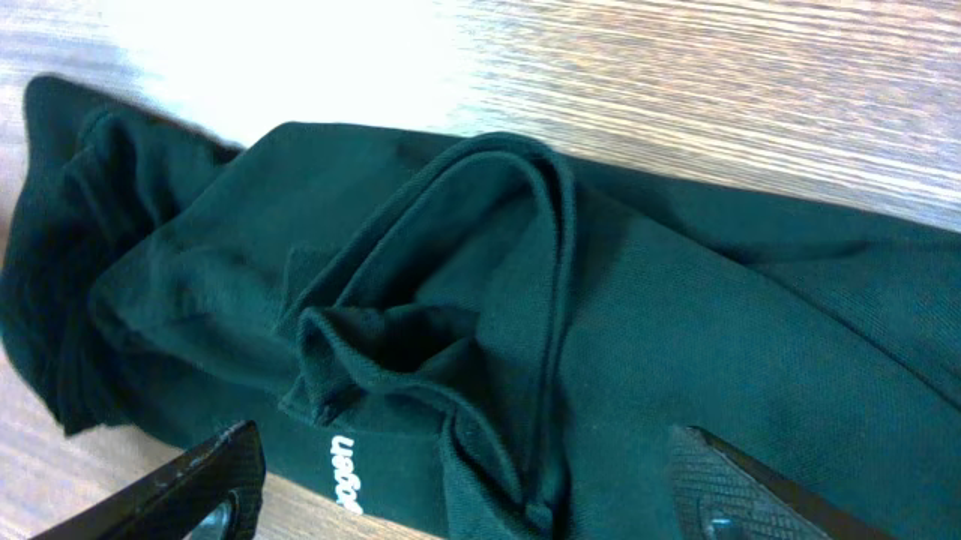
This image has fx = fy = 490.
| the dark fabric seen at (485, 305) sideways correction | 0.1 inches to the right |
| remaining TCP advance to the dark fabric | 2.8 inches |
